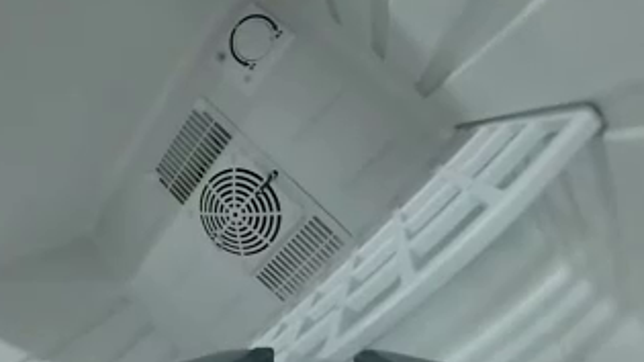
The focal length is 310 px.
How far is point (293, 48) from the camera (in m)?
0.243
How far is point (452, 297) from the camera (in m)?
0.252
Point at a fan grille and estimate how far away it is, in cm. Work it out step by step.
Position in the image: (242, 209)
Edges: (240, 166), (240, 254)
Span in the image = 254 - 166 = 88 px
Real span ≈ 8.4 cm
Depth = focal length · real span / span in the image = 310 · 8.4 / 88 = 29.6 cm
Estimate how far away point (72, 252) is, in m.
0.304
